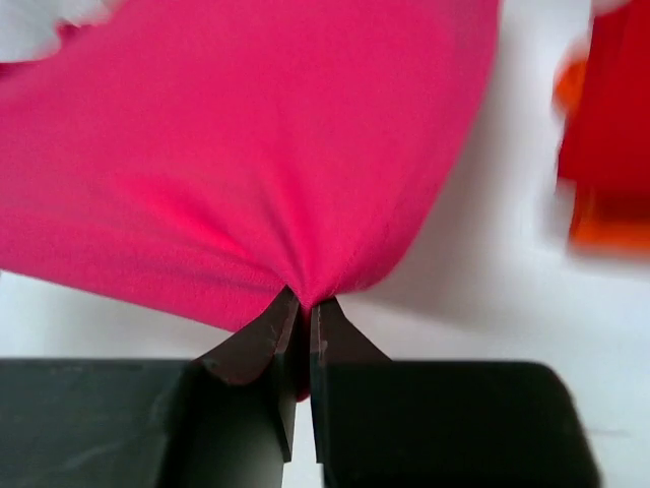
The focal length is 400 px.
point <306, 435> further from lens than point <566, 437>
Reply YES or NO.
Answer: YES.
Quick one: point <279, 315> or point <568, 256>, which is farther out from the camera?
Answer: Point <568, 256>.
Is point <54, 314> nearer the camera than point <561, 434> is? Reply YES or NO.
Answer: NO.
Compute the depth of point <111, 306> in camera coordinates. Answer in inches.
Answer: 23.7 in.
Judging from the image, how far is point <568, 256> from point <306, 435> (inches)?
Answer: 12.9 in.
